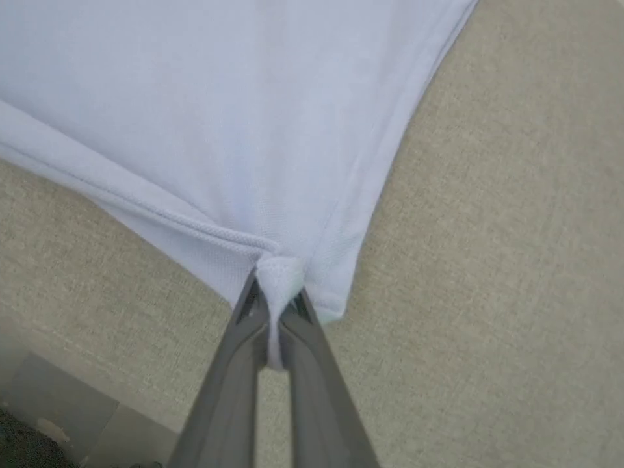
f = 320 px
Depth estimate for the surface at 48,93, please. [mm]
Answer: 132 millimeters.
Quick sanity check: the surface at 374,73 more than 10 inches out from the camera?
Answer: No.
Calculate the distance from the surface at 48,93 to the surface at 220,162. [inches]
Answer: 3.3 inches.
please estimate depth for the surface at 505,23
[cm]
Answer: 23.3 centimeters.
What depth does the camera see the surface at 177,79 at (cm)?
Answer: 14.8 centimeters.
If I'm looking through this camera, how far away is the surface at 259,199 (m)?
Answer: 0.150 meters.
